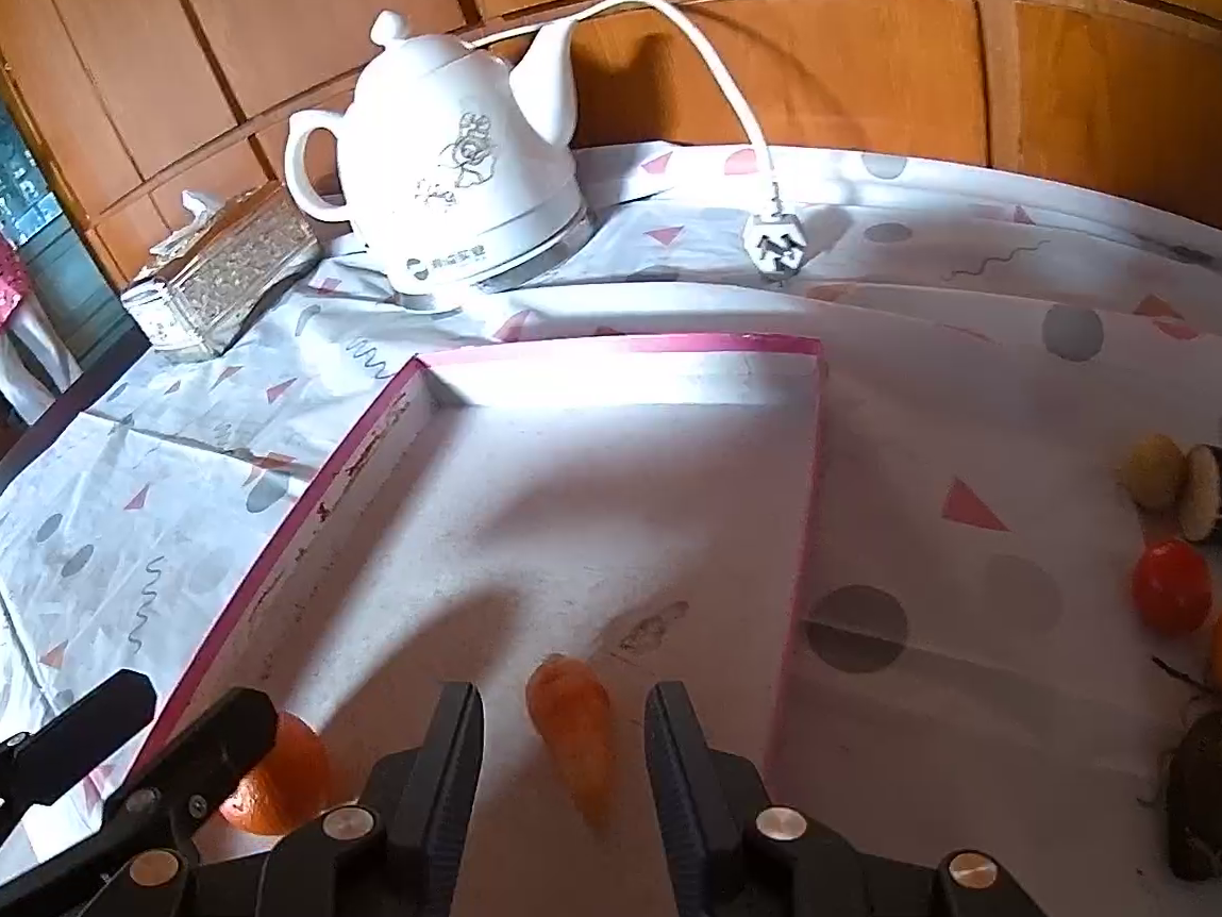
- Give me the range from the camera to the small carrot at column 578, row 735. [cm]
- 16.4 centimeters
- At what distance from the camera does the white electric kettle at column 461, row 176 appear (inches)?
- 13.3 inches
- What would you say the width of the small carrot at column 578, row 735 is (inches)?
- 0.8 inches
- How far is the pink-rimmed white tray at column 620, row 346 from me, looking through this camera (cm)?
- 25.8 centimeters
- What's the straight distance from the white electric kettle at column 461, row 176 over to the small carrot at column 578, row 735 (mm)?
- 316 millimeters
